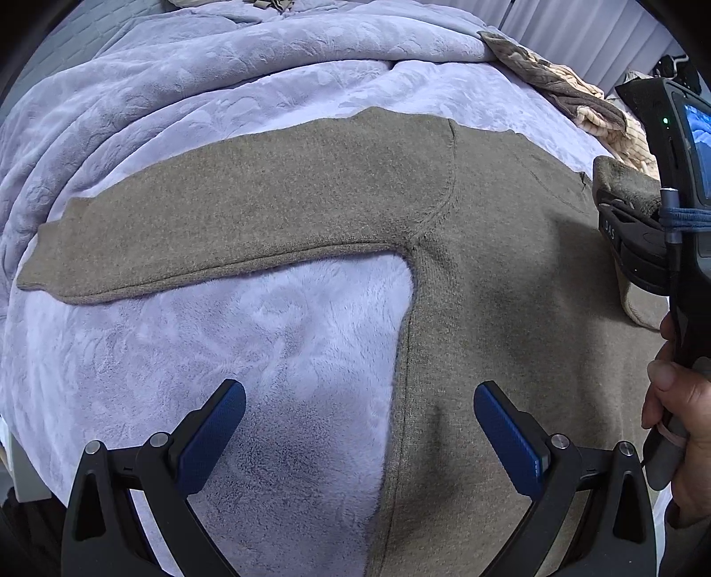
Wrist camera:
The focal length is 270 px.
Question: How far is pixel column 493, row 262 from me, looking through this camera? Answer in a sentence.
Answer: The picture puts pixel column 493, row 262 at a depth of 162 mm.

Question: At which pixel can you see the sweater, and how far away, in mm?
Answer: column 511, row 275, 159 mm

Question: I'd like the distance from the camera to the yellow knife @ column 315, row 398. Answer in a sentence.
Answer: I can't answer that: there isn't a yellow knife in the photo.

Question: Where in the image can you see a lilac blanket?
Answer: column 276, row 337

